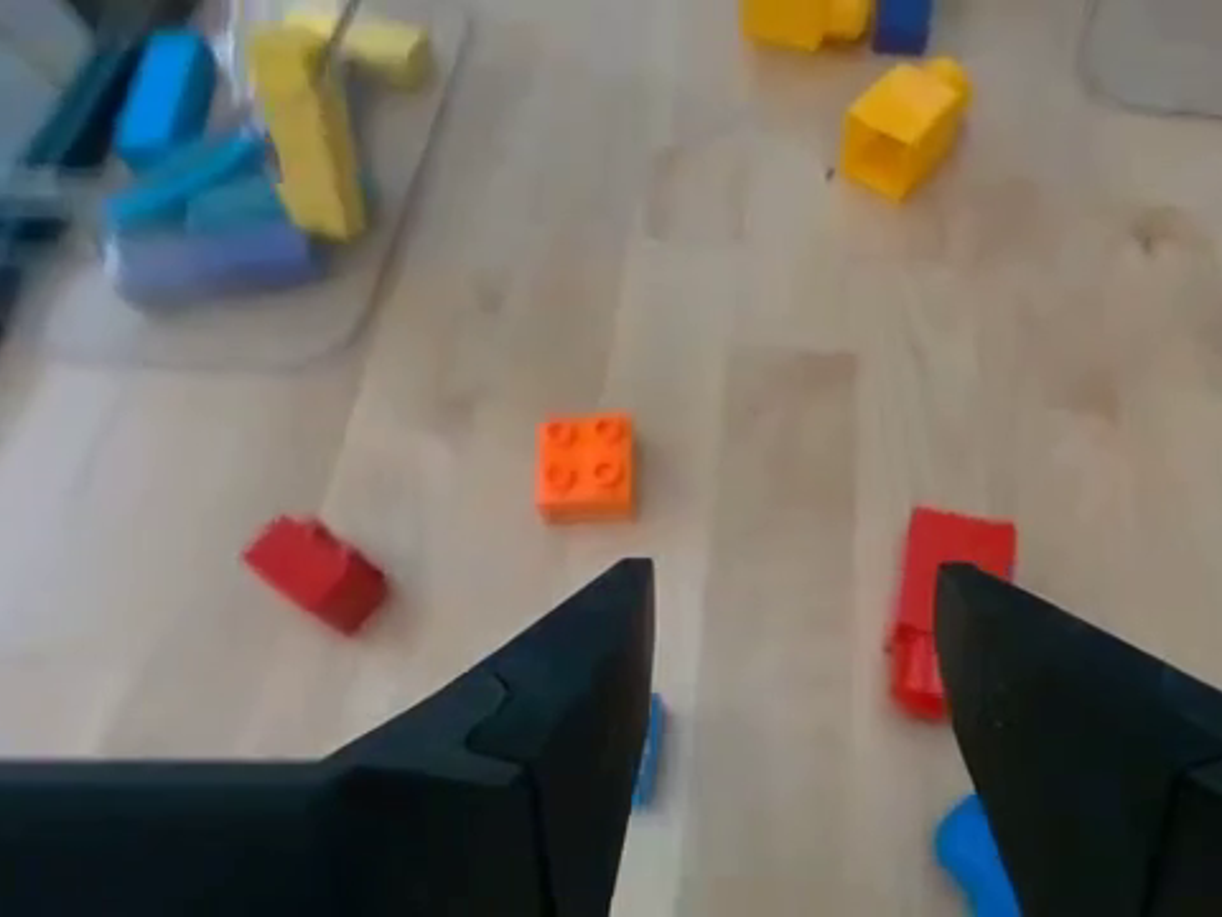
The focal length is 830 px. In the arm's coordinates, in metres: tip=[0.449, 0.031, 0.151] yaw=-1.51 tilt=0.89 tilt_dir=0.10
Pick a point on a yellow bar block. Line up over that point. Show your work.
Yellow bar block: pixel (388, 47)
Spot straight below the gripper: (781, 802)
Offset right in the image ≈ -0.168 m
Offset up in the image ≈ 0.313 m
Image right, in the arm's axes = (cos(yaw), sin(yaw)) = (cos(-1.51), sin(-1.51)) = (0.061, -0.998)
Image up, in the arm's axes = (-sin(yaw), cos(yaw)) = (0.998, 0.061)
Move = offset right * image right + offset up * image up = -0.168 * (0.061, -0.998) + 0.313 * (0.998, 0.061) = (0.302, 0.187) m
Goal = tip + move = (0.449, 0.031) + (0.302, 0.187) = (0.751, 0.218) m
Distance to move = sqrt(0.302^2 + 0.187^2) = 0.355 m
Already lined up (within 0.02 m)? 0.355 >= 0.02, so no
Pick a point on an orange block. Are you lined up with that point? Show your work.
Orange block: pixel (586, 444)
Spot straight below the gripper: (781, 802)
Offset right in the image ≈ -0.062 m
Offset up in the image ≈ 0.109 m
Image right, in the arm's axes = (cos(yaw), sin(yaw)) = (cos(-1.51), sin(-1.51)) = (0.061, -0.998)
Image up, in the arm's axes = (-sin(yaw), cos(yaw)) = (0.998, 0.061)
Move = offset right * image right + offset up * image up = -0.062 * (0.061, -0.998) + 0.109 * (0.998, 0.061) = (0.105, 0.069) m
Goal = tip + move = (0.449, 0.031) + (0.105, 0.069) = (0.554, 0.100) m
Distance to move = sqrt(0.105^2 + 0.069^2) = 0.126 m
Lined up (within 0.02 m)? 0.126 >= 0.02, so no
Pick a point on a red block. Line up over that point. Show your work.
Red block: pixel (314, 569)
Spot straight below the gripper: (781, 802)
Offset right in the image ≈ -0.141 m
Offset up in the image ≈ 0.061 m
Image right, in the arm's axes = (cos(yaw), sin(yaw)) = (cos(-1.51), sin(-1.51)) = (0.061, -0.998)
Image up, in the arm's axes = (-sin(yaw), cos(yaw)) = (0.998, 0.061)
Move = offset right * image right + offset up * image up = -0.141 * (0.061, -0.998) + 0.061 * (0.998, 0.061) = (0.052, 0.144) m
Goal = tip + move = (0.449, 0.031) + (0.052, 0.144) = (0.501, 0.175) m
Distance to move = sqrt(0.052^2 + 0.144^2) = 0.153 m
Already lined up (within 0.02 m)? 0.153 >= 0.02, so no
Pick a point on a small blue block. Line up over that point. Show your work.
Small blue block: pixel (171, 85)
Spot straight below the gripper: (781, 802)
Offset right in the image ≈ -0.269 m
Offset up in the image ≈ 0.301 m
Image right, in the arm's axes = (cos(yaw), sin(yaw)) = (cos(-1.51), sin(-1.51)) = (0.061, -0.998)
Image up, in the arm's axes = (-sin(yaw), cos(yaw)) = (0.998, 0.061)
Move = offset right * image right + offset up * image up = -0.269 * (0.061, -0.998) + 0.301 * (0.998, 0.061) = (0.284, 0.287) m
Goal = tip + move = (0.449, 0.031) + (0.284, 0.287) = (0.733, 0.318) m
Distance to move = sqrt(0.284^2 + 0.287^2) = 0.404 m
Already lined up (within 0.02 m)? 0.404 >= 0.02, so no
